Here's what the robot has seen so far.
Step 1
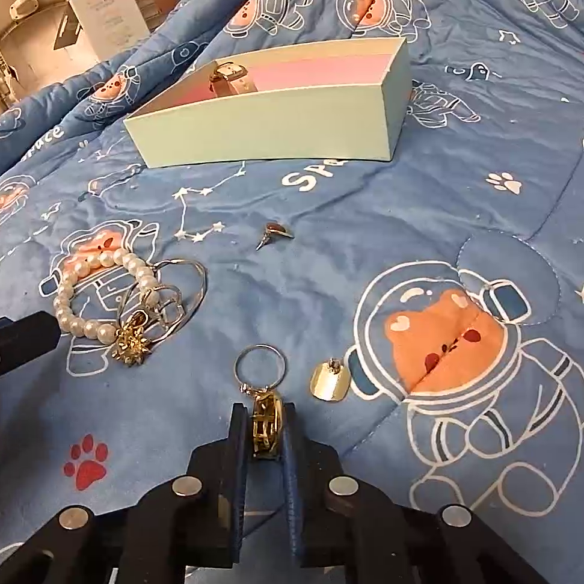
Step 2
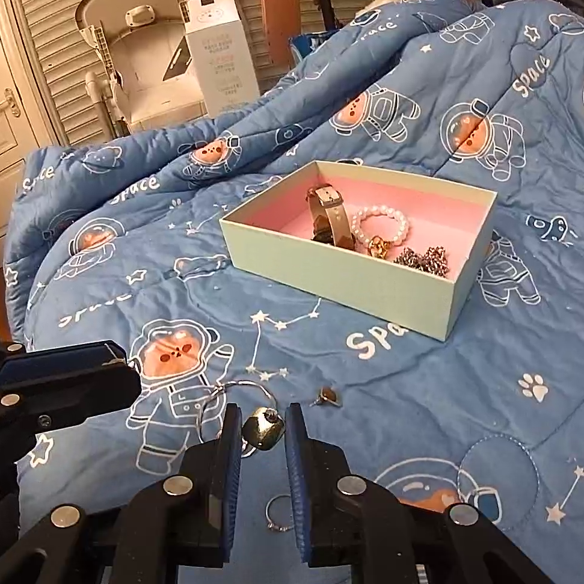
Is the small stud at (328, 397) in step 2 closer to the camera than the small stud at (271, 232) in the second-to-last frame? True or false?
False
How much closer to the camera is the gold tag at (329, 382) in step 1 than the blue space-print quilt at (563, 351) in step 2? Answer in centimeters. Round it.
6 cm
